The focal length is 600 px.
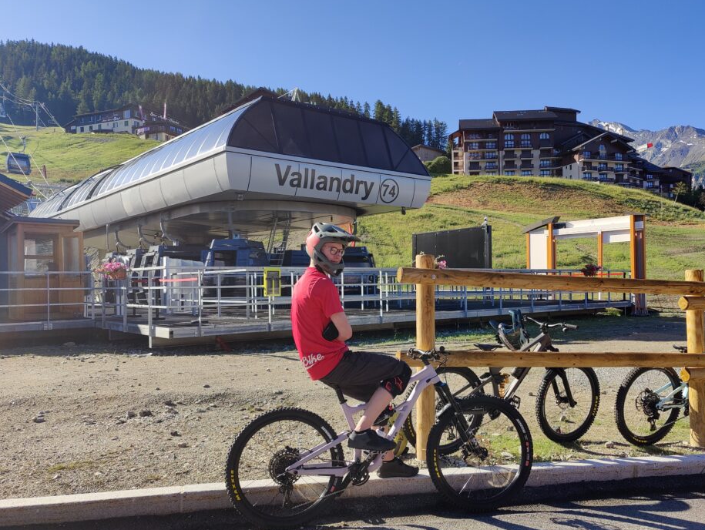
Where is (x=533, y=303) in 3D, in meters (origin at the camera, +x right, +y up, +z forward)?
(5.59, -1.18, 18.16)

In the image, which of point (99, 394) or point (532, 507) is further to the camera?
point (99, 394)

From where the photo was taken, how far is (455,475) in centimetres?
398

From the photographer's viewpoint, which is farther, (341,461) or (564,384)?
(564,384)

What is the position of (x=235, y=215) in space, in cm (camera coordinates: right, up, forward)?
(-421, 178, 2176)

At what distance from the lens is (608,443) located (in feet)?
16.8

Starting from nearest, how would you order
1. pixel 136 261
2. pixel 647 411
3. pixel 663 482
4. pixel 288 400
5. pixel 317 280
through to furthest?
pixel 317 280 → pixel 663 482 → pixel 647 411 → pixel 288 400 → pixel 136 261

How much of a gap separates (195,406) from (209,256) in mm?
11901

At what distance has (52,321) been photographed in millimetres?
14463

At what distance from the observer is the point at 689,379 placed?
4878 millimetres

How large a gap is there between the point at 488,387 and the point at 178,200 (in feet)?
59.2

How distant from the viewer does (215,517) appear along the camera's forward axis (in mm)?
3769

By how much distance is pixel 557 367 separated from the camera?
195 inches

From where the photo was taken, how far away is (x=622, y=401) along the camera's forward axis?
16.5 feet

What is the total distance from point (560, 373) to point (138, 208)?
21.2 m

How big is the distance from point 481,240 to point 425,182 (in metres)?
4.73

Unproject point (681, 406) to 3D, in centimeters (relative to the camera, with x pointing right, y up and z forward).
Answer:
(285, -122, 502)

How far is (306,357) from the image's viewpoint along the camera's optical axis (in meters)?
3.61

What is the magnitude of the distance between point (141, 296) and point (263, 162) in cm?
549

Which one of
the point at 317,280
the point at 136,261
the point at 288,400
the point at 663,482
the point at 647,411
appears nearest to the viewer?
the point at 317,280

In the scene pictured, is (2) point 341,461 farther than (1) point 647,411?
No

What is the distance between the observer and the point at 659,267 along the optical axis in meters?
31.7

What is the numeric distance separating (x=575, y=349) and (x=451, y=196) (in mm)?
61516
